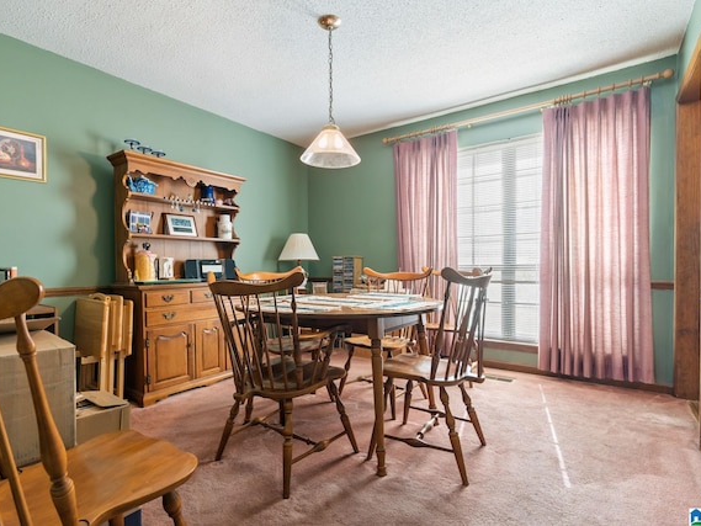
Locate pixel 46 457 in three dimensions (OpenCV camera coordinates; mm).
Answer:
(-544, 348, 660)

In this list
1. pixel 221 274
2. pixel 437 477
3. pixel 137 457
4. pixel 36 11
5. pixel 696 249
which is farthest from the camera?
pixel 221 274

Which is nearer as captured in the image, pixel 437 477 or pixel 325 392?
pixel 437 477

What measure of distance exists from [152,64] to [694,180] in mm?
4109

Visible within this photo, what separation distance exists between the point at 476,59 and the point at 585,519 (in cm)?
295

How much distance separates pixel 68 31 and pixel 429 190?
3.17m

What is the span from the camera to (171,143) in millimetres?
3455

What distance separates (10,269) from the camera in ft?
7.98

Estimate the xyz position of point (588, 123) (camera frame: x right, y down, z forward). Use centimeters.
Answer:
(196, -115, 316)

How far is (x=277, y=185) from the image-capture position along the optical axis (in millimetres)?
4588

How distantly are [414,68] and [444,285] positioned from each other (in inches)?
78.3

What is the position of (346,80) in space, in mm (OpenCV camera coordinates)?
(-33, -1560, 3218)

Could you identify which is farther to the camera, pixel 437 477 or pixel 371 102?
pixel 371 102

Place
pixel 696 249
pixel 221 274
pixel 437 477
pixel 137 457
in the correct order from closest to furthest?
pixel 137 457
pixel 437 477
pixel 696 249
pixel 221 274

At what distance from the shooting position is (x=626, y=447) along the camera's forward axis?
207cm

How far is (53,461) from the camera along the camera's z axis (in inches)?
26.1

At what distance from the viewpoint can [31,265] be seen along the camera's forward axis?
8.58ft

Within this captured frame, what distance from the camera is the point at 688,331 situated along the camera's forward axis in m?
2.77

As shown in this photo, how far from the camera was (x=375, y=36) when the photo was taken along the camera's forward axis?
2.60 m

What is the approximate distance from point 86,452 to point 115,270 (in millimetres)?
2418

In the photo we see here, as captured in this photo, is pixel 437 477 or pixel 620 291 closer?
pixel 437 477

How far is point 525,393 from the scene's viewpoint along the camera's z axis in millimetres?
2941

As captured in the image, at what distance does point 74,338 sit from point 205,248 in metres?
1.32
